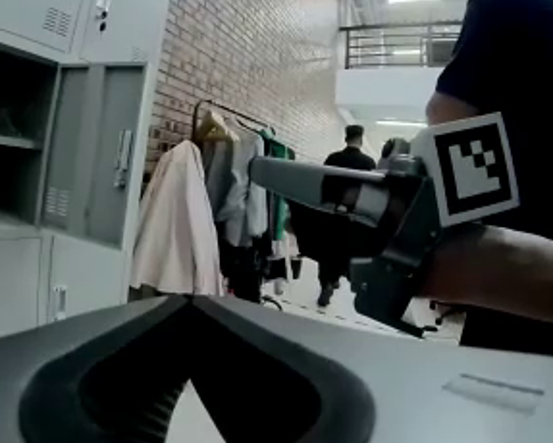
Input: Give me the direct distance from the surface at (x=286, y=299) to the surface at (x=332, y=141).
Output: ~2.82 m
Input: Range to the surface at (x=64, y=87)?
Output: Looks like 0.51 m.
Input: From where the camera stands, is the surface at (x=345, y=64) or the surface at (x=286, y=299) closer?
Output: The surface at (x=286, y=299), I think.
